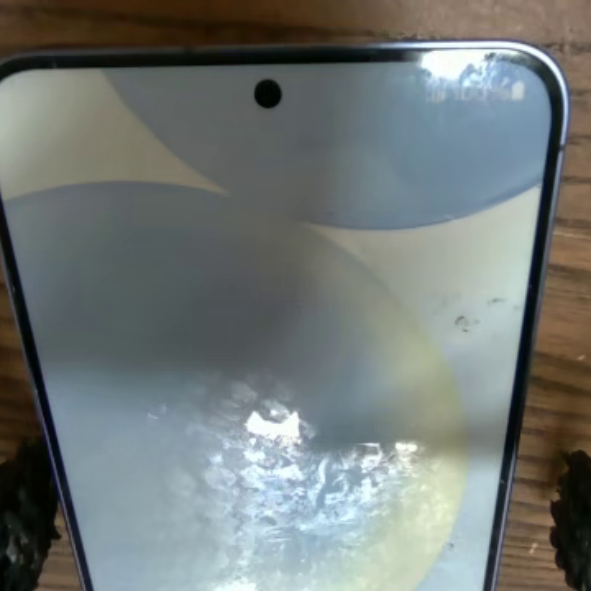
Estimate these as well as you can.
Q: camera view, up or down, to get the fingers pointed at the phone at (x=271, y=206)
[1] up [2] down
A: 1
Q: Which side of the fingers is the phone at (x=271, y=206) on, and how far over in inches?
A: 0.2 inches left
